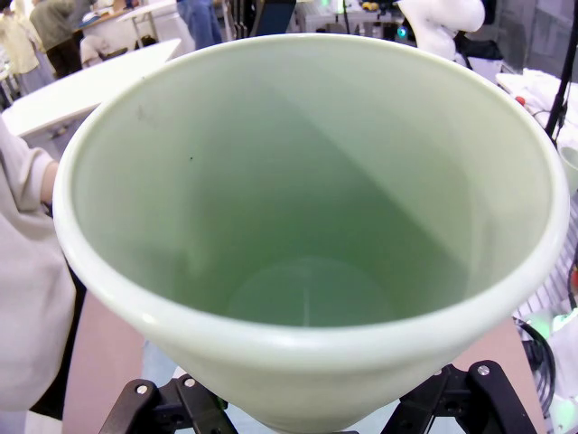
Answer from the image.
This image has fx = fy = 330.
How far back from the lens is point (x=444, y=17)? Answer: 65.6 cm
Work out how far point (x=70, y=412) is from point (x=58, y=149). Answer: 312.8 cm
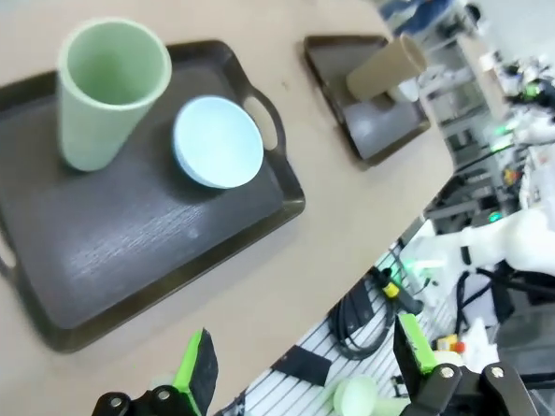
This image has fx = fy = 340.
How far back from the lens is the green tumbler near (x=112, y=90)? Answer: 29.5 cm
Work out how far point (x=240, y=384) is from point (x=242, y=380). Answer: 0.7 cm
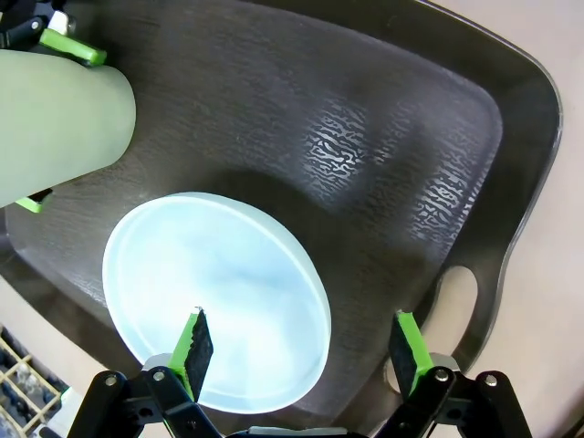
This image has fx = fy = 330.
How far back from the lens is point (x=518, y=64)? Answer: 10.2 cm
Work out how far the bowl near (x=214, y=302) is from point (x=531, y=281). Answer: 17.0 cm
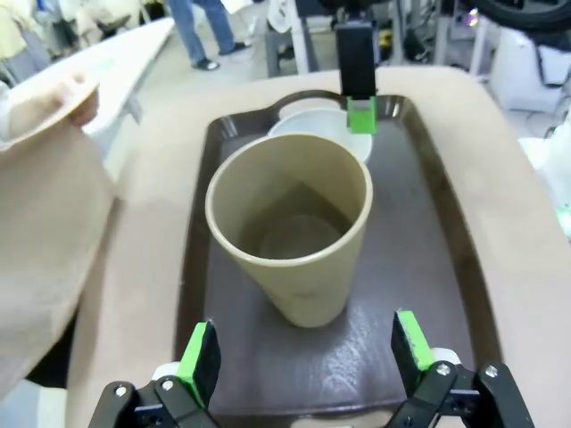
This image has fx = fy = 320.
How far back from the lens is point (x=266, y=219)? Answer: 22.9 cm
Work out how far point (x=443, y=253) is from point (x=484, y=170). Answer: 14.3 cm
